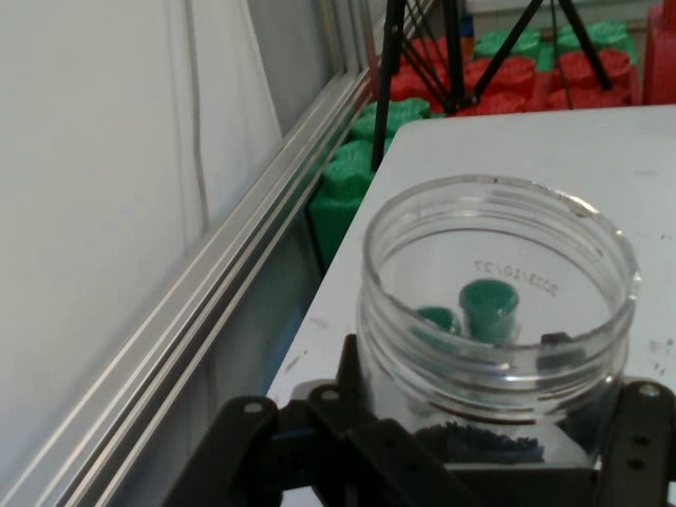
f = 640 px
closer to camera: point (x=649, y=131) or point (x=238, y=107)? Point (x=649, y=131)
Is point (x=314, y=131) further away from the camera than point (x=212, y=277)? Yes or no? Yes
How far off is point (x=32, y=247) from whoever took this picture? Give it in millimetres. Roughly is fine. 565 mm
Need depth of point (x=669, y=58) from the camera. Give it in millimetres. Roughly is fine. 815 mm
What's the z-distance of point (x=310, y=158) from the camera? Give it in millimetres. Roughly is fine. 941 mm
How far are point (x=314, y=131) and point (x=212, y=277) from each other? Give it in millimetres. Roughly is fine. 379 mm
